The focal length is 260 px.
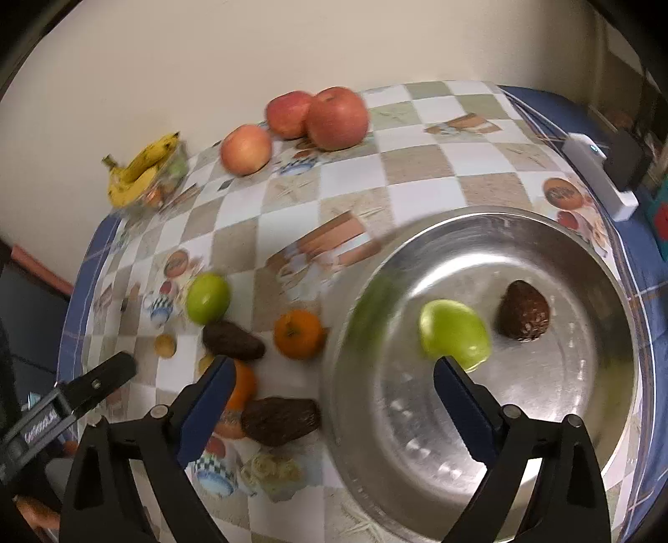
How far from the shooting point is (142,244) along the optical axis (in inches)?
13.42

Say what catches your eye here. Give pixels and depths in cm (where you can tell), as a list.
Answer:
- steel bowl (463,417): 7.6 cm
- dark brown fruit (523,311): 12.5 cm
- green fruit (454,334): 13.2 cm
- white power strip (601,176)

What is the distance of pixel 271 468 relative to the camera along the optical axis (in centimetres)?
15.8

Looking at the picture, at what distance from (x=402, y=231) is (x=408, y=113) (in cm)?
20.7

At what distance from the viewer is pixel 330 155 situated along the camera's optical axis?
0.273 metres

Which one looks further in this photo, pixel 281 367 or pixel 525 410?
pixel 281 367

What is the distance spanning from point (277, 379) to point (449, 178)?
22.8cm

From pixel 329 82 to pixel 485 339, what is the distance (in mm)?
417

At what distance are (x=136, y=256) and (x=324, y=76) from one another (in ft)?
1.394

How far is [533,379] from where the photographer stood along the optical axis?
12.9 cm

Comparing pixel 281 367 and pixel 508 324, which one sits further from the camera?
pixel 281 367

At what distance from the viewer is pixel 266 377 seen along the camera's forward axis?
0.627 feet

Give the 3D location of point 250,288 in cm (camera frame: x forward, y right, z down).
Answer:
(23.0, -7.6, 0.1)

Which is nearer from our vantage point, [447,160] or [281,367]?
[281,367]

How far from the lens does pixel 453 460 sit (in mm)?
127

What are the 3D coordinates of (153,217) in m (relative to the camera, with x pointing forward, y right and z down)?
(0.367, -0.321, -0.125)

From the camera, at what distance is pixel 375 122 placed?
28.6 cm

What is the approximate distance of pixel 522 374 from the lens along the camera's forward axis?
0.134 metres
